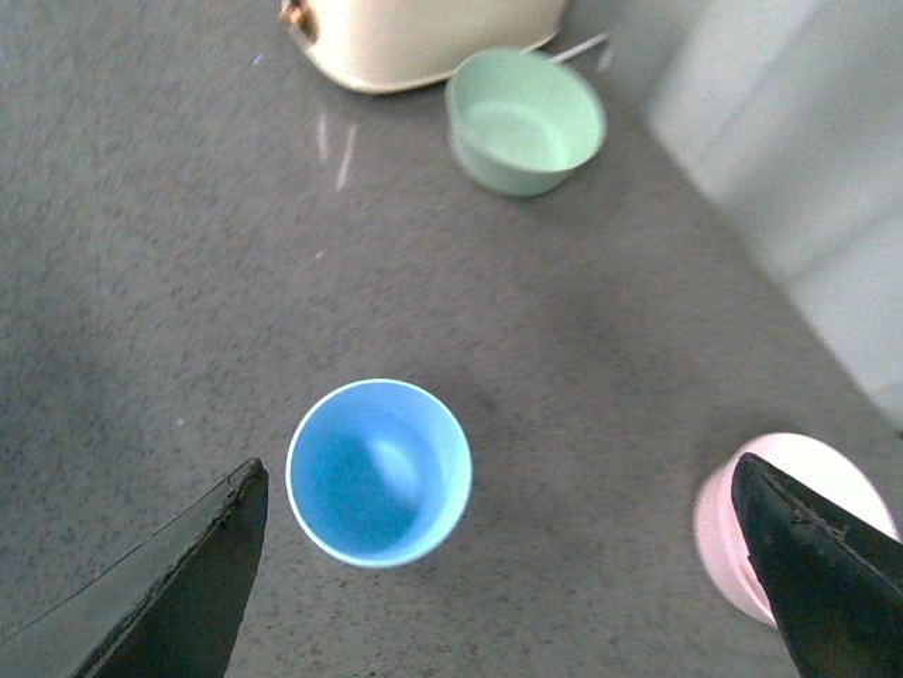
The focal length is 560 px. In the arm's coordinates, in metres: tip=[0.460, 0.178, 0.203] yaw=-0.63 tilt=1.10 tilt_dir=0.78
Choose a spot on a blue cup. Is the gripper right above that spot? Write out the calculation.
Blue cup: pixel (377, 466)
Where the gripper would land: (326, 611)
Error right in the image ≈ 0.018 m
Error up in the image ≈ 0.075 m
Image right, in the arm's axes = (cos(yaw), sin(yaw)) = (cos(-0.63), sin(-0.63)) = (0.808, -0.589)
Image up, in the arm's axes = (-sin(yaw), cos(yaw)) = (0.589, 0.808)
Move = error right · image right + error up · image up = 0.018 · (0.808, -0.589) + 0.075 · (0.589, 0.808) = (0.059, 0.050) m
Goal = tip + move = (0.460, 0.178) + (0.059, 0.050) = (0.519, 0.228) m
Distance to move = √(0.059² + 0.050²) = 0.077 m
Lined up (within 0.02 m)? 0.077 ≥ 0.02, so no
